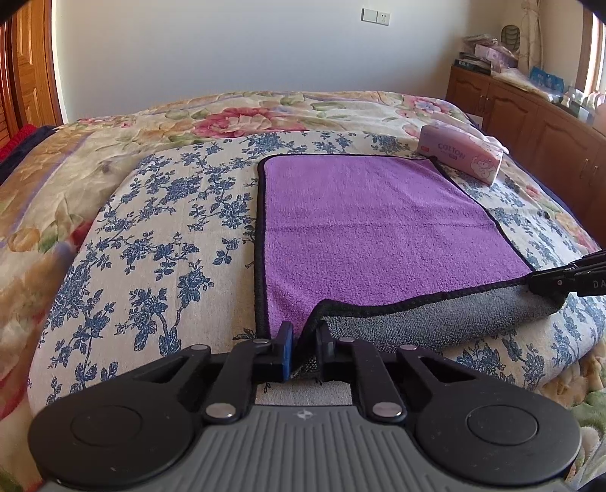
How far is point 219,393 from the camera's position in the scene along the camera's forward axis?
0.066 metres

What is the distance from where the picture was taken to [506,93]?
1022 millimetres

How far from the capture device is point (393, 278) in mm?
226

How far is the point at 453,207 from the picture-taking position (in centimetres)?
31.7

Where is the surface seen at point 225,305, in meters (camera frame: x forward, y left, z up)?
(0.202, 0.059, -0.032)

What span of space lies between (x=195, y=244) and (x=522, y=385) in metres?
0.308

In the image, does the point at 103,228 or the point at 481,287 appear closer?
the point at 481,287

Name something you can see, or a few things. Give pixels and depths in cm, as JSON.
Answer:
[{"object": "purple towel", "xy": [370, 227], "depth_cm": 27.7}, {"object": "bed", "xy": [158, 234], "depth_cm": 25.9}]

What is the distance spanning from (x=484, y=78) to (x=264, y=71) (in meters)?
1.296

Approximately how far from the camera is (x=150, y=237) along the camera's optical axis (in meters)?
0.257

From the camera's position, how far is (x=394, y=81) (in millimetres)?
1459

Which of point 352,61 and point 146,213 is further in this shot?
point 352,61

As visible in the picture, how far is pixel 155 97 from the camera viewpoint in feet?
4.174

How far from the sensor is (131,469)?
34 millimetres

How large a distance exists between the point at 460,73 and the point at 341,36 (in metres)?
0.811

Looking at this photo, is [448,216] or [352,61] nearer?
[448,216]

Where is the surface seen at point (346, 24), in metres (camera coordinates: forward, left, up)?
(1.169, -0.235, 1.356)

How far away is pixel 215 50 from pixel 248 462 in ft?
5.638
